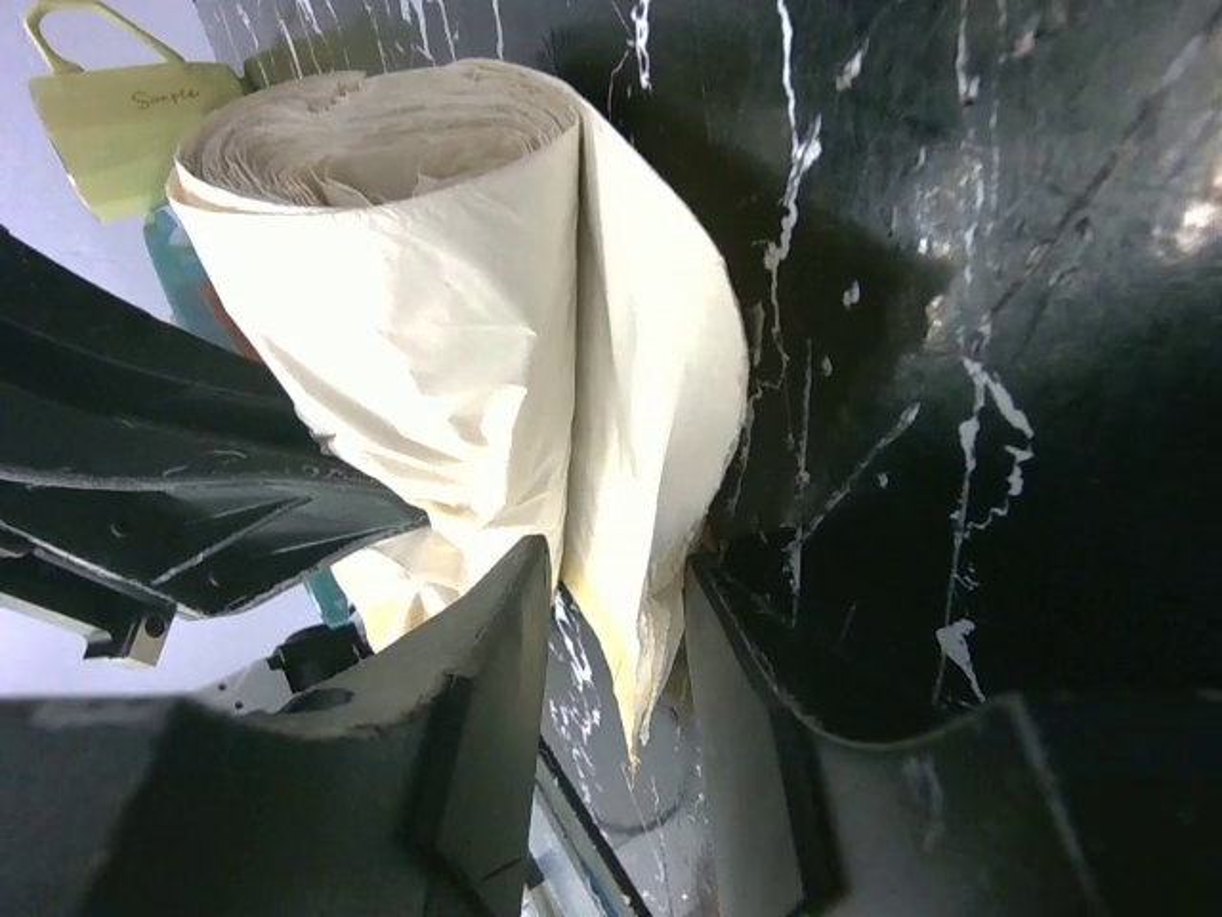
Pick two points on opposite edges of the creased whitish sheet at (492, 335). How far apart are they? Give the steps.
Actual size ~ 13.9 cm
Endpoints: (378, 78), (654, 699)
Apparent size = sqrt((654 - 378)**2 + (699 - 78)**2) = 680 px
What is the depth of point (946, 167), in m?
0.068
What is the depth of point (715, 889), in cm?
24.2
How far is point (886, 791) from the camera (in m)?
0.047
